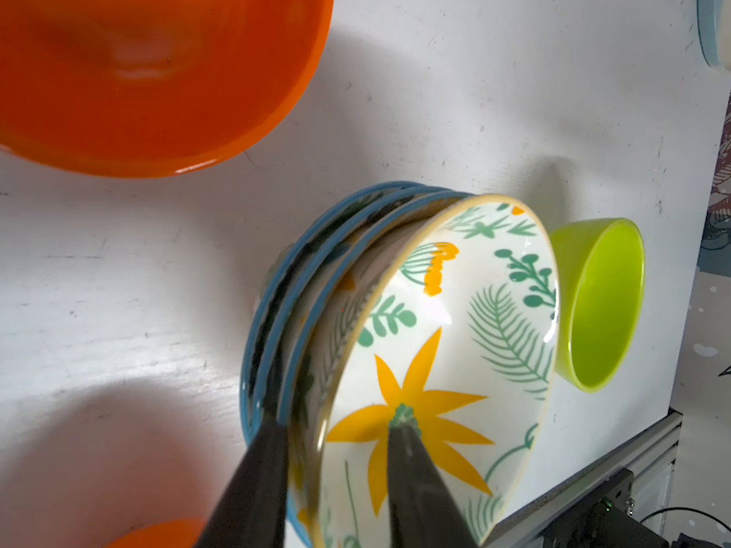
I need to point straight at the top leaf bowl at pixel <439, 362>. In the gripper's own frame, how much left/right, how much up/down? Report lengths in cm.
4 cm to the right, 4 cm down
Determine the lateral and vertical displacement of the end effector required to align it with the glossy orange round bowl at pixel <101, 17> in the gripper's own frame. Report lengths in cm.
8 cm to the left, 8 cm up
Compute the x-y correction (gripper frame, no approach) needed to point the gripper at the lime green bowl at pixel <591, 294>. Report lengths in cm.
19 cm to the right, 10 cm down
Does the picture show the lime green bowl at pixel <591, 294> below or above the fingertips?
above
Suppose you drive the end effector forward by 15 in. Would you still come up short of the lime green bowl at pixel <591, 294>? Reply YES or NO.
NO
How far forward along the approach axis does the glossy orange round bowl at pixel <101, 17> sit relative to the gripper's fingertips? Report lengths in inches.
approx. 3 in
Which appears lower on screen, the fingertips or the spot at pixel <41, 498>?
the spot at pixel <41, 498>
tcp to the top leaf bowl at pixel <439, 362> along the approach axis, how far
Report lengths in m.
approx. 0.06 m
